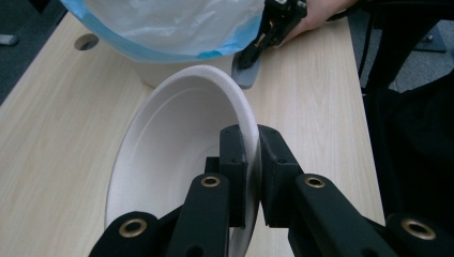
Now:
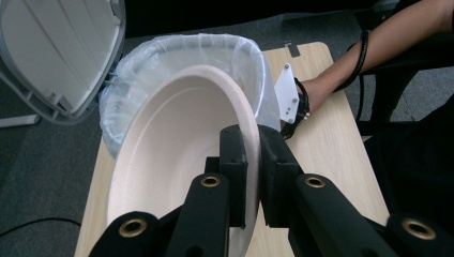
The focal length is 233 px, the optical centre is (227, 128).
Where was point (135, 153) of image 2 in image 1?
moved
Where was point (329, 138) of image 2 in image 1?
[320, 66]
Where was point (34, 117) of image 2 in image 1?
[11, 38]
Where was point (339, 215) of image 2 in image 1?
on the gripper
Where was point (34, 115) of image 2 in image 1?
[12, 35]
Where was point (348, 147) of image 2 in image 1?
[340, 78]
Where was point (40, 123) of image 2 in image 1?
[16, 45]
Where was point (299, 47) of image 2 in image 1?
out of view
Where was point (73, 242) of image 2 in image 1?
hidden
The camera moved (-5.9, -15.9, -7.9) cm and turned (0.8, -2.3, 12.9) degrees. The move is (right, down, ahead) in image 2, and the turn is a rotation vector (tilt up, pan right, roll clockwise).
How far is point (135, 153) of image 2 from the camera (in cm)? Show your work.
In image 1: it moved, so can't triangulate
Depth by eye ≈ 19.0 cm
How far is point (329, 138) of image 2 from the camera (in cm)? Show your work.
In image 1: (320, 66)
Lens distortion: small
With the camera's turn undone = (320, 66) rotated by (-0.8, 2.3, -12.9) degrees = (314, 48)
Shift in y = 48 − 138 = -90 px
Pixels from centre = 48 − 128 = -80 px
Depth = (focal length × move down − pixels from centre × move ahead) ÷ shift = (233 × (-15.9) − (-80) × (-7.9)) ÷ (-90) = (-3704.7 − 632) ÷ (-90) = -4336.7 ÷ (-90) = 48.2 cm
